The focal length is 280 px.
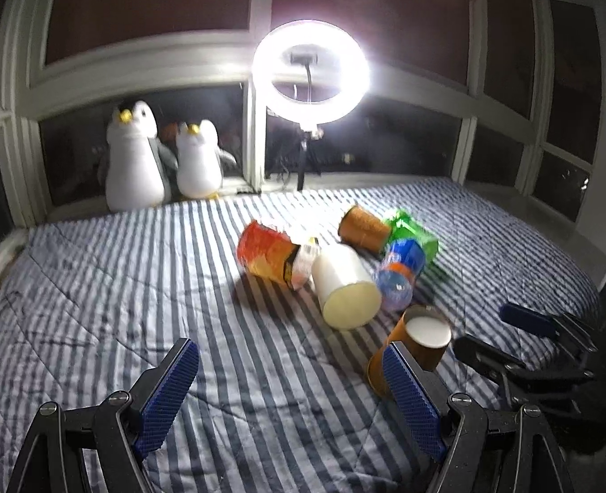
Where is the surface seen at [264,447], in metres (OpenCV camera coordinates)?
(-0.033, 0.179, 0.197)

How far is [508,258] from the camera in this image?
21.54 inches

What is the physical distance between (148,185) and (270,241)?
421 mm

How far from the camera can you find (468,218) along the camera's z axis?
0.68 m

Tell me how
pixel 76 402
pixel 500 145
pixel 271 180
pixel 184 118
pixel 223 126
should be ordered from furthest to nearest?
pixel 500 145 > pixel 271 180 > pixel 223 126 > pixel 184 118 > pixel 76 402

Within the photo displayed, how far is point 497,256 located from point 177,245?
0.70 meters

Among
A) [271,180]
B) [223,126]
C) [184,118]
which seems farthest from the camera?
[271,180]

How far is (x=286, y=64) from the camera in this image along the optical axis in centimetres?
61.9

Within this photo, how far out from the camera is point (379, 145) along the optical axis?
0.93 m

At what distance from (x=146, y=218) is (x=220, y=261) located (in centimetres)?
26.7

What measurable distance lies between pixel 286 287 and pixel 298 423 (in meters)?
0.21

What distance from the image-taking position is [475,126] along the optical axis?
0.96m

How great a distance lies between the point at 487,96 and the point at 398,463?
1358 mm

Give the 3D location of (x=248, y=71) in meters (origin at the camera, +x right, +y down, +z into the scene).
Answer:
(-0.138, -0.466, 0.616)

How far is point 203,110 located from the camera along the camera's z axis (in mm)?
673

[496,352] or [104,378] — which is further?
[104,378]

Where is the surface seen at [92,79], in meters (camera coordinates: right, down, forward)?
(-0.527, -0.446, 0.453)

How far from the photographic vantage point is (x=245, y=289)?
389 millimetres

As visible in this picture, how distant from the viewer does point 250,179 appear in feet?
2.63

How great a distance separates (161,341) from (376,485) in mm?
284

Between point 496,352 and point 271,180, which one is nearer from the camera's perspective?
point 496,352

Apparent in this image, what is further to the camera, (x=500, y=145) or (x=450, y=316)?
(x=500, y=145)

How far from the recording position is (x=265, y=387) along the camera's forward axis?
0.834 feet
